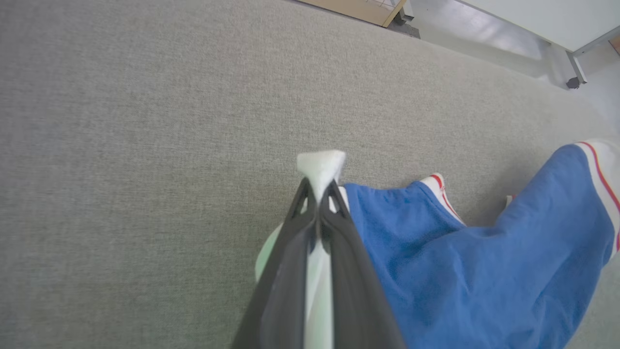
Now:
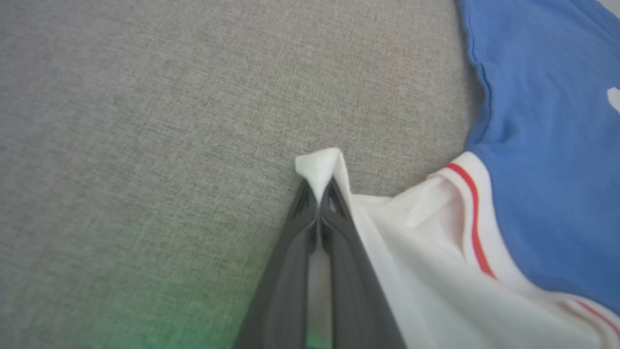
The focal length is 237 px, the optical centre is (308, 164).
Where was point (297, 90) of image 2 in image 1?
[142, 332]
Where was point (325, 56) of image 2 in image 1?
[160, 283]
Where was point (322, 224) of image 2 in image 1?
on the gripper
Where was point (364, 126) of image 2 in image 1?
[208, 339]
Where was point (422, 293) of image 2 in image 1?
out of view
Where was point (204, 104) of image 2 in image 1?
out of view
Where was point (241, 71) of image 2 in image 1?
[87, 335]
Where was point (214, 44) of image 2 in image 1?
[52, 316]
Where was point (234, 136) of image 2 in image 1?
out of view
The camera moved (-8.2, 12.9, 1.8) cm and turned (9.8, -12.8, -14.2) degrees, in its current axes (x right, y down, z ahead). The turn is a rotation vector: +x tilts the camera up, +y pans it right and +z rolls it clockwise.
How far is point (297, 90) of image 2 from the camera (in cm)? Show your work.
In image 1: (142, 332)
Lens distortion: too large to triangulate
Depth ~ 11.2 cm
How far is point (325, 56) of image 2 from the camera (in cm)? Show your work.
In image 1: (160, 283)
Lens distortion: small
With the camera's turn undone = (160, 283) rotated by (-9.8, 12.8, 14.2) degrees = (189, 286)
Parallax in y = 286 - 56 = 230 px
Pixels from centre = 286 - 164 = 122 px
Depth = (focal length * move down - pixels from centre * move ahead) / parallax = (237 * 12.9 - 122 * 1.8) / 230 = (3057.3 - 219.6) / 230 = 2837.7 / 230 = 12.3 cm
